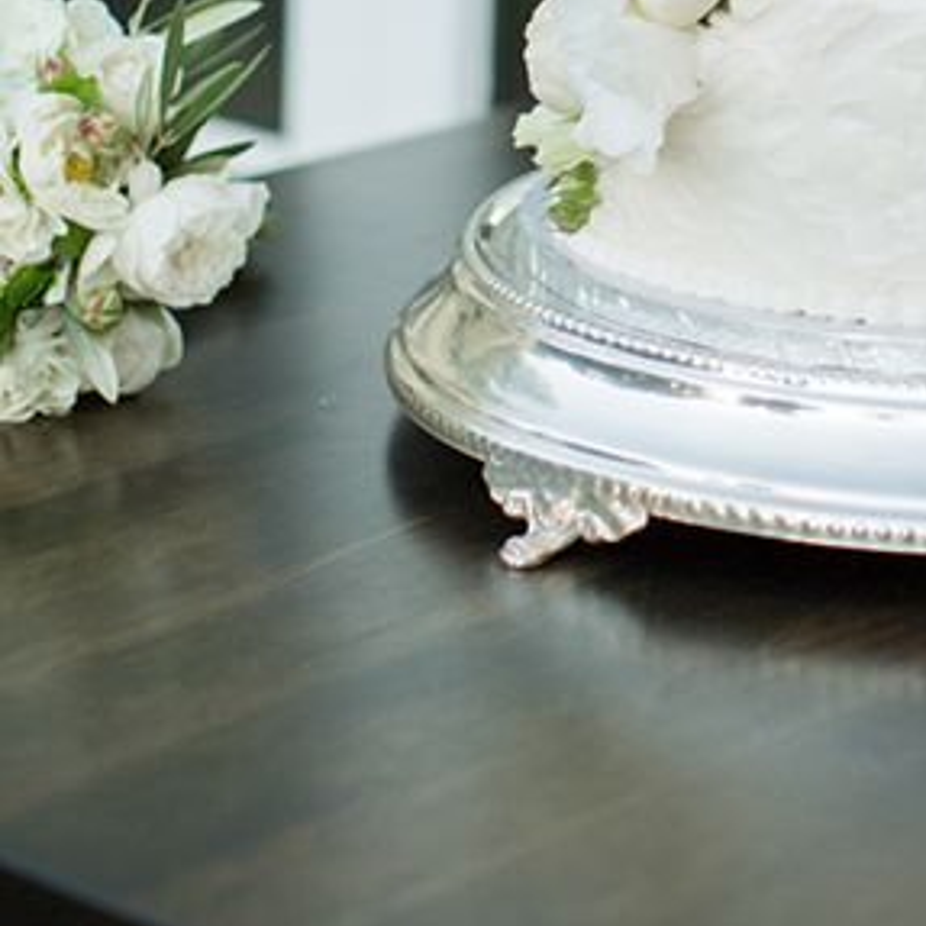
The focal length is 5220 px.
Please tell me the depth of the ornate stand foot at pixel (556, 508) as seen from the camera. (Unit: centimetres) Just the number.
174.7
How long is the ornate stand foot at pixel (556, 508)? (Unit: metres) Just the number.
0.053
